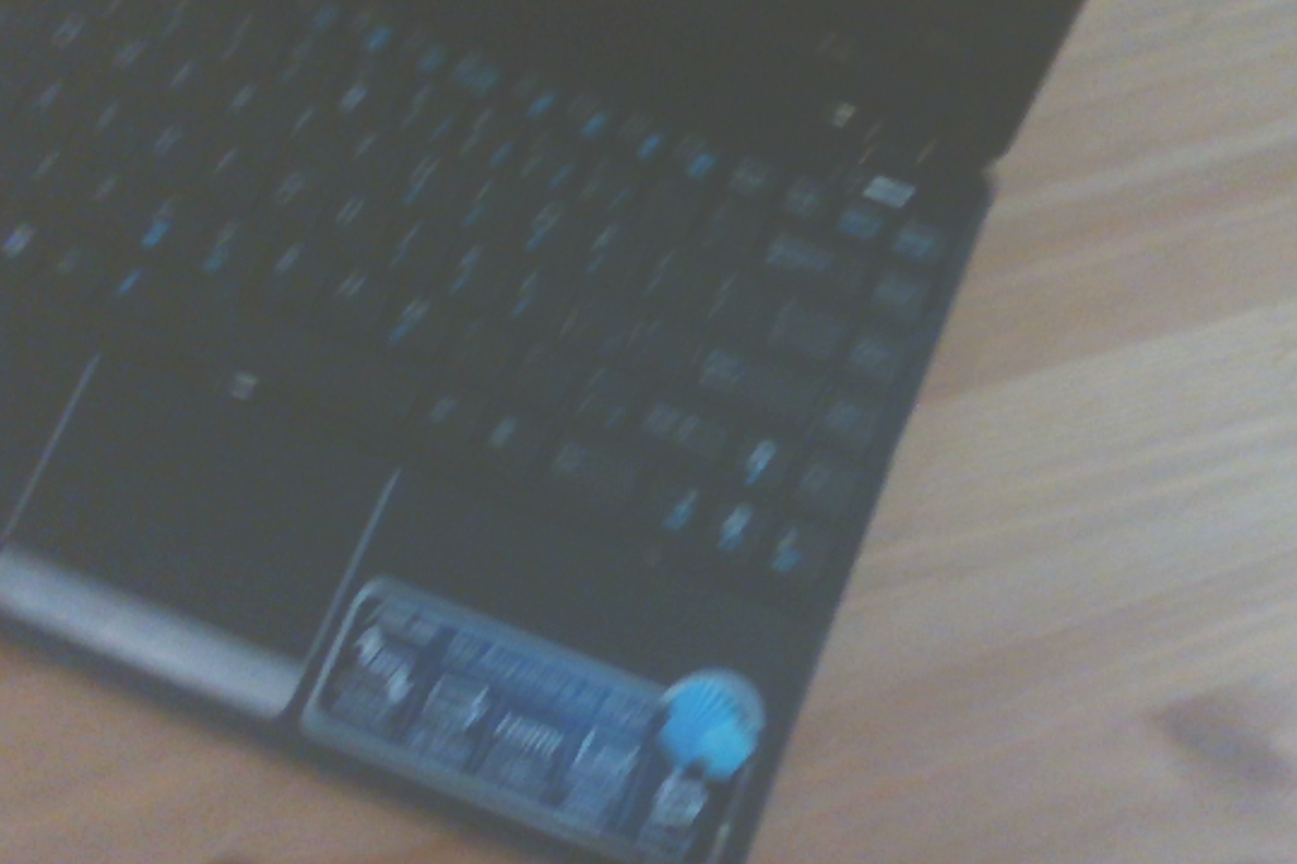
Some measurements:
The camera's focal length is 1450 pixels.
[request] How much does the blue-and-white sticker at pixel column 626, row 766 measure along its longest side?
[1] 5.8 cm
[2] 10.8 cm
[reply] [2]
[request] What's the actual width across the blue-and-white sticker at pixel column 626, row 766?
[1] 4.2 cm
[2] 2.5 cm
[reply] [1]
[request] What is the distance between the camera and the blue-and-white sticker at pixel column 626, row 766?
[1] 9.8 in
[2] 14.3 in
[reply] [2]
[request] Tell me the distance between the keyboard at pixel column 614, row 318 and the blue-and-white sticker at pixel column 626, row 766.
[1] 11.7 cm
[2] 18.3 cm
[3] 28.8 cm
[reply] [1]
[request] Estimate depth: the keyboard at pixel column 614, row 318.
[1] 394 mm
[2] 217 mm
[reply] [1]
